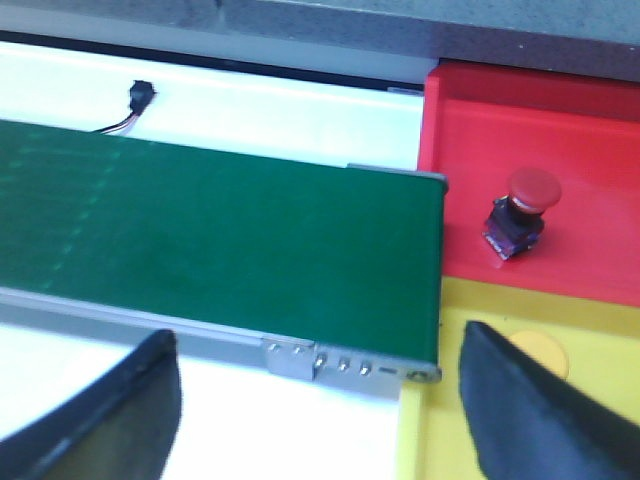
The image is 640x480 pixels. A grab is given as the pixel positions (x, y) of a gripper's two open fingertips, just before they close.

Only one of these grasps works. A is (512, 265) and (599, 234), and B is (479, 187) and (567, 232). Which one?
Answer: B

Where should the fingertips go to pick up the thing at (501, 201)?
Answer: [[485, 192], [559, 228]]

